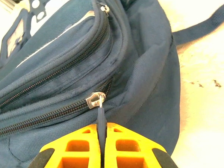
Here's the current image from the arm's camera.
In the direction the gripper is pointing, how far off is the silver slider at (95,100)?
Approximately 1.0 inches.
